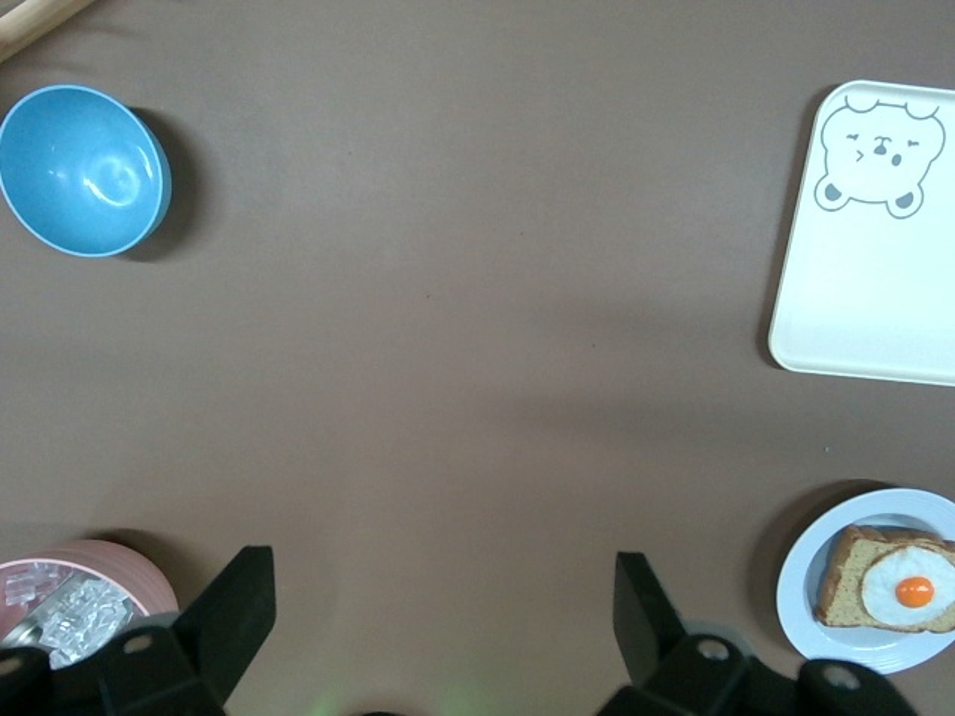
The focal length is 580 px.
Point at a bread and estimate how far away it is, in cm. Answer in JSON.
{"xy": [860, 548], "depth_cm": 57.0}
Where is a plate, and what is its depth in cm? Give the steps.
Pixel: (867, 287)
Edge pixels: (860, 375), (886, 84)
Apparent size = √((886 - 860)² + (375 - 84)²) = 292 px
True size ≈ 27.0 cm
Depth = focal length · true size / apparent size = 580 · 27.0 / 292 = 53.6 cm
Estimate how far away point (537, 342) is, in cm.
56.4
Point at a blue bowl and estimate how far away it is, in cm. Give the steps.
Pixel: (84, 170)
Edge pixels: (26, 225), (134, 117)
Apparent size = √((134 - 26)² + (225 - 117)²) = 153 px
True size ≈ 13.3 cm
Depth = focal length · true size / apparent size = 580 · 13.3 / 153 = 50.4 cm
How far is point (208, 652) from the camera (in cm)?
11.6
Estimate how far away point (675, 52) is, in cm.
50.8
